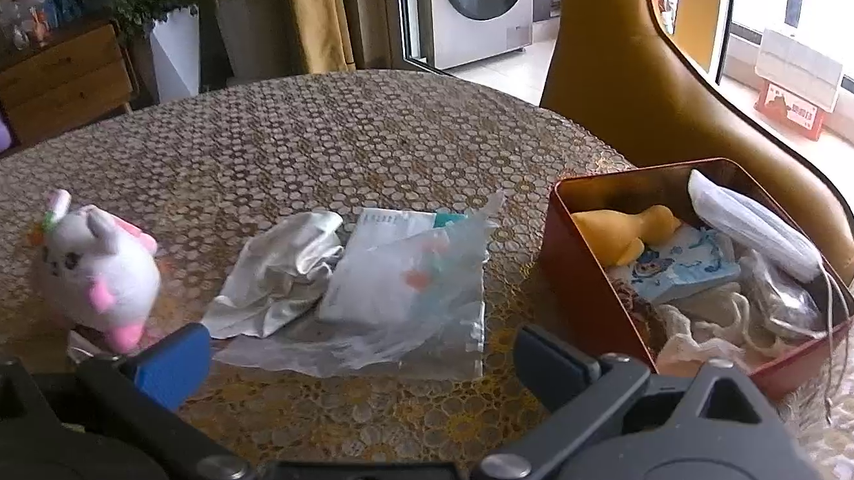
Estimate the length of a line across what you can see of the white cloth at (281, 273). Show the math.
Actual size ≈ 10.6 cm
Endpoints: (245, 334), (319, 211)
Apparent size = √((319 − 245)² + (334 − 211)²) = 144 px
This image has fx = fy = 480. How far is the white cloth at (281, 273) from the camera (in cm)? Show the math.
Depth = focal length × actual size ÷ apparent size = 480 × 10.6 ÷ 144 = 35.3 cm
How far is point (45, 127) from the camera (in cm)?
148.6
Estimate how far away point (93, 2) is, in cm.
155.1
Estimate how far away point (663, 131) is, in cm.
60.4
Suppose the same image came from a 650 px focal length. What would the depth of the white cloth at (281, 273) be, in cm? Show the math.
Depth = focal length × actual size ÷ apparent size = 650 × 10.6 ÷ 144 = 47.8 cm
